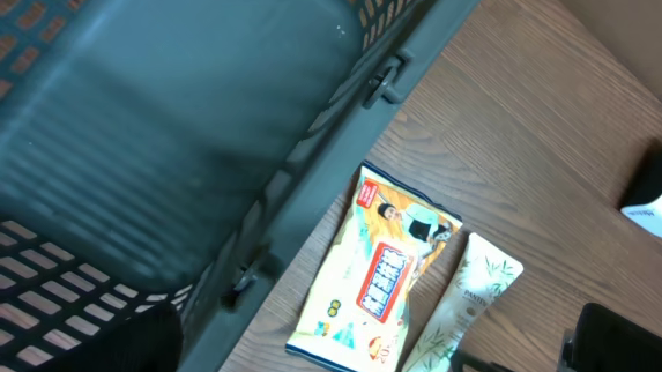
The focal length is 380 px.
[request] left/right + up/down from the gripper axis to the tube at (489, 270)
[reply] Right 13.8 cm; down 20.4 cm.
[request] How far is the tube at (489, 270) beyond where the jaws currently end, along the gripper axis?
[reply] 28.2 cm.
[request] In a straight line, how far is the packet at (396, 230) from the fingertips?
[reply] 30.7 cm.
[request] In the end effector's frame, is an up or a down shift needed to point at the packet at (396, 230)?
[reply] Down.
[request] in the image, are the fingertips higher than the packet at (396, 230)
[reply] No.
